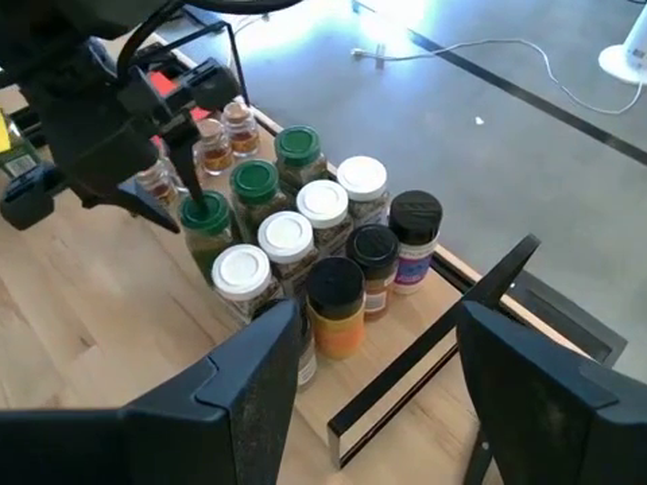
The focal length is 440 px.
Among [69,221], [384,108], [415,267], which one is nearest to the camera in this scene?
[415,267]

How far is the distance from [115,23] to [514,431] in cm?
25.0

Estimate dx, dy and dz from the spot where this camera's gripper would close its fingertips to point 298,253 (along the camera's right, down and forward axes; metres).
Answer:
(-0.034, -0.010, 0.245)

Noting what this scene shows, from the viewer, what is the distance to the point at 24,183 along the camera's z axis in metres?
0.303

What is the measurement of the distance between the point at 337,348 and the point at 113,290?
0.288 m

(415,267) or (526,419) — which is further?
(415,267)

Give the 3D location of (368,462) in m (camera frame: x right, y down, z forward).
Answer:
(0.042, 0.203, 0.398)

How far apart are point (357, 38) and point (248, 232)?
81.99 inches

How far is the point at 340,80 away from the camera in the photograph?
2.023m

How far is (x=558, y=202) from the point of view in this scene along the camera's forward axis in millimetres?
1549

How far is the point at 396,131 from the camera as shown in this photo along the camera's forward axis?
1.809m

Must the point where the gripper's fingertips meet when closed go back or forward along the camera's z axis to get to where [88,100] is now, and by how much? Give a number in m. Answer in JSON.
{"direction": "forward", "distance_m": 0.160}

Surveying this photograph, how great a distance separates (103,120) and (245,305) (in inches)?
6.53

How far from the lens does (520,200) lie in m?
1.567

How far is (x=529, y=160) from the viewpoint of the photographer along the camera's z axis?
1.672 meters

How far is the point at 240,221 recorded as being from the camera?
410mm

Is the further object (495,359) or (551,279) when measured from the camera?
(551,279)

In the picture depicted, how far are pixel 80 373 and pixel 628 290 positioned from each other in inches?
59.17

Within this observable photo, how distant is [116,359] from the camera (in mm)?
465

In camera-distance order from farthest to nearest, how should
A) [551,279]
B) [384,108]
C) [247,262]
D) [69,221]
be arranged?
1. [384,108]
2. [551,279]
3. [69,221]
4. [247,262]

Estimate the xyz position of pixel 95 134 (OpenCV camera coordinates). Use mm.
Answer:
(-131, -62, 254)

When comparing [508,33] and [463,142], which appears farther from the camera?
[508,33]

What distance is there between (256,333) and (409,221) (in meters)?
0.284

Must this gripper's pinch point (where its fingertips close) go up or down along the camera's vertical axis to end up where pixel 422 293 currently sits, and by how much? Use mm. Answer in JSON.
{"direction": "down", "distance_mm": 33}

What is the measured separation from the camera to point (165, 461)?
0.138 feet

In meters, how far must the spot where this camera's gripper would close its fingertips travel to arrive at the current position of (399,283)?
0.323

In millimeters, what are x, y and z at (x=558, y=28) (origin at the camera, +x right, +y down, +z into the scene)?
(1203, -1092, 2171)
